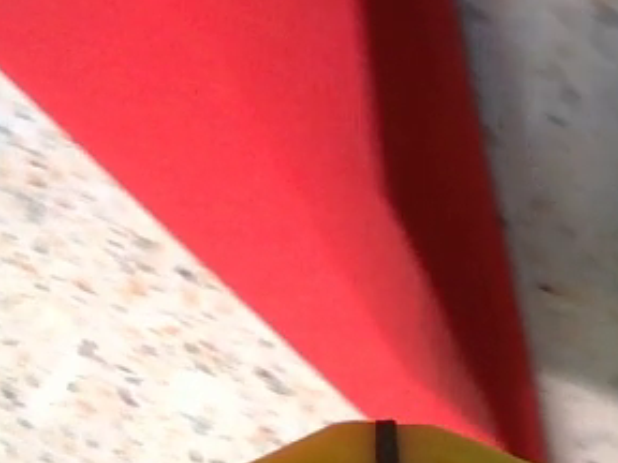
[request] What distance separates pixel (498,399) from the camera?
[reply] 10.7 cm
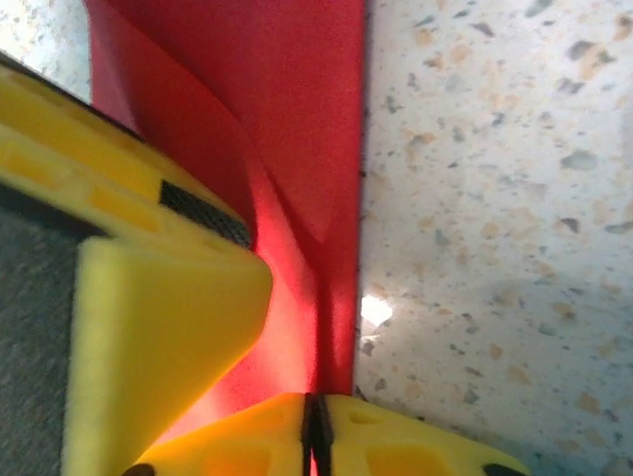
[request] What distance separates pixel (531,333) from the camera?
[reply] 6.6 cm
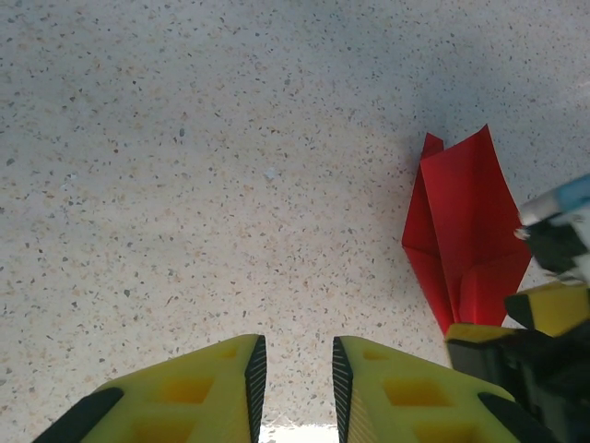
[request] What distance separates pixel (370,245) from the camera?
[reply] 27.3 cm
